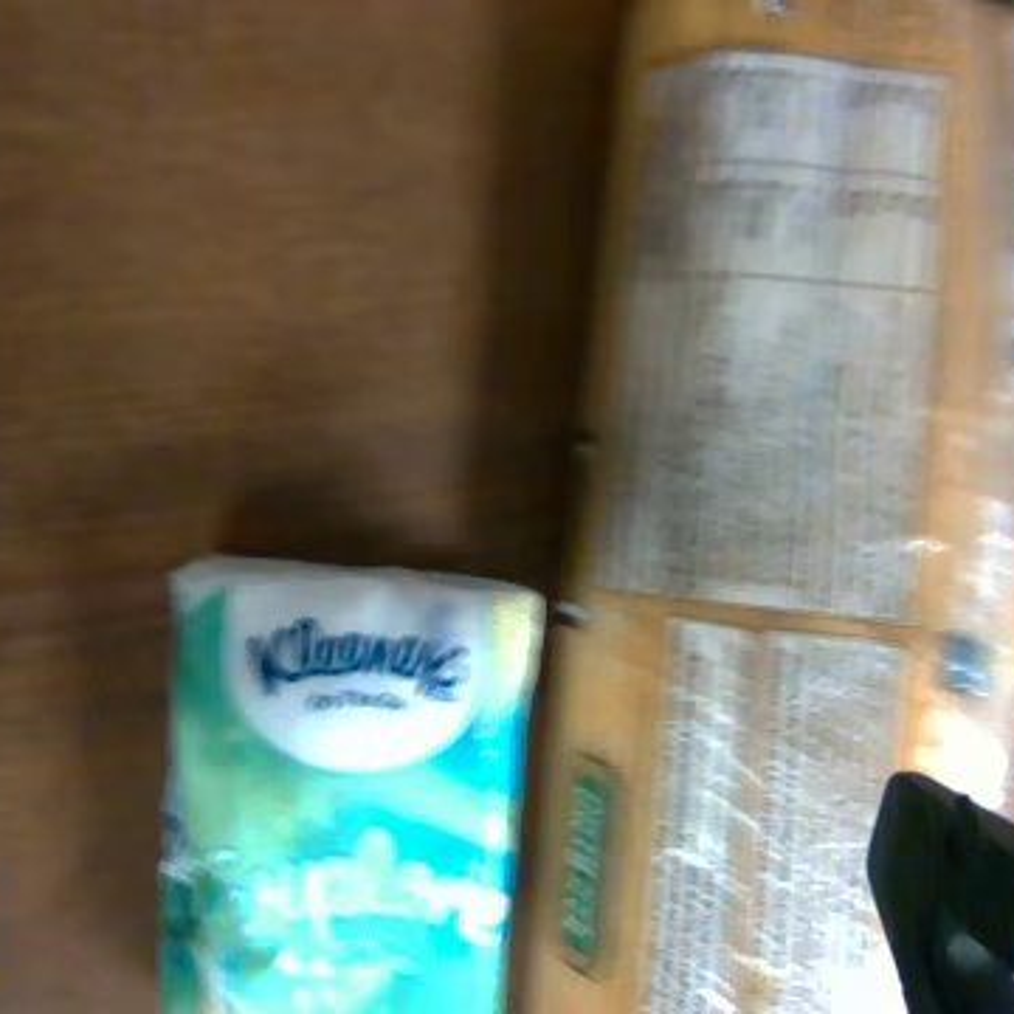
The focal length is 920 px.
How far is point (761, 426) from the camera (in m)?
0.132
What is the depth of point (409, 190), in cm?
15.8
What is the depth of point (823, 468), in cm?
13.1
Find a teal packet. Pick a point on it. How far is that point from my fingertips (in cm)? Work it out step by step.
Where the fingertips would meet: pixel (420, 833), depth ≈ 9.5 cm
Teal packet: pixel (353, 671), depth ≈ 12.0 cm
Ahead = object depth − fingertip depth = 12.0 − 9.5 = 2.5 cm
Right of the fingertips ≈ -0.9 cm
Down from the fingertips ≈ -1.2 cm
Straight-line distance = √(ahead² + right² + down²) = √(2.5² + (-0.9)² + (-1.2)²) = 2.9 cm
